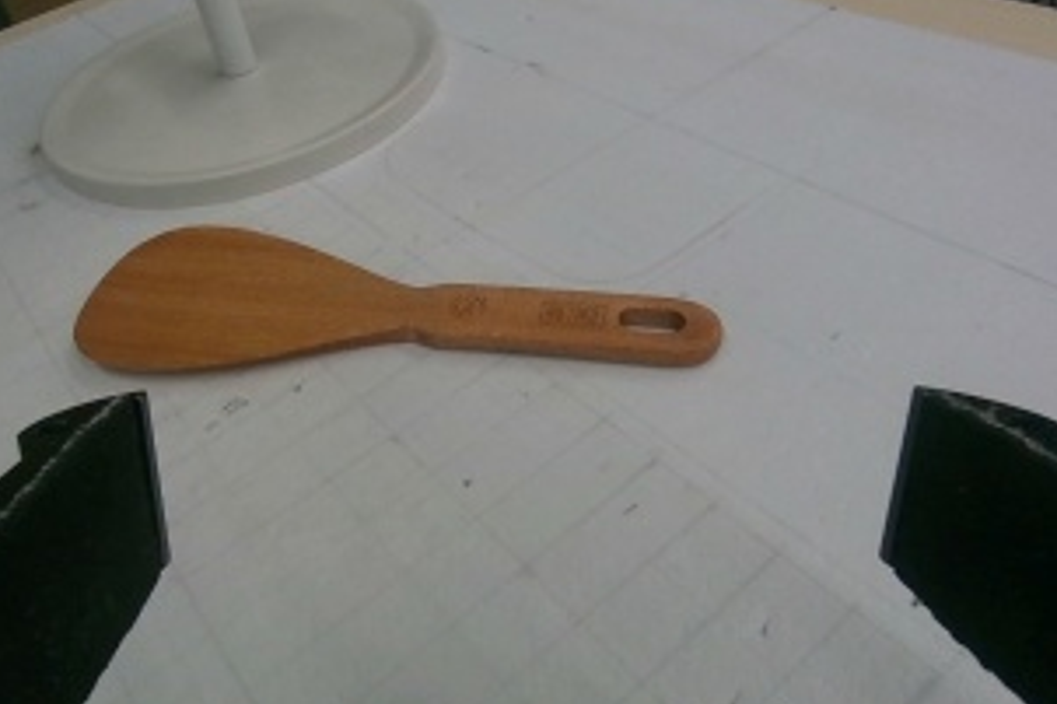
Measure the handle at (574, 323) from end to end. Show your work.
Actual size ≈ 9.2 cm
Opposite edges: (423, 311), (719, 336)
Size in the image = √((719 - 423)² + (336 - 311)²) = 297 px
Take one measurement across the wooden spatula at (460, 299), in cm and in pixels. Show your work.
Actual size ≈ 20.7 cm
Opposite edges: (89, 299), (673, 299)
Size in the image = 673 - 89 = 584 px
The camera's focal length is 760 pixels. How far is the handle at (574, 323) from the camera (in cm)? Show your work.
Depth = focal length × actual size / size in the image = 760 × 9.2 / 297 = 23.5 cm
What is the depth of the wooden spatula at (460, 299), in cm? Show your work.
Depth = focal length × actual size / size in the image = 760 × 20.7 / 584 = 26.9 cm
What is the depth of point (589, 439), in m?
0.21
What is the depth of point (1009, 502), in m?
0.08
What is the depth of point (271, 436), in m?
0.23
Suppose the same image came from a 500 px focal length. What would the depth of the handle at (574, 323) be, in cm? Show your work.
Depth = focal length × actual size / size in the image = 500 × 9.2 / 297 = 15.5 cm
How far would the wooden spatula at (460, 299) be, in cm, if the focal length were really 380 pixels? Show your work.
Depth = focal length × actual size / size in the image = 380 × 20.7 / 584 = 13.5 cm
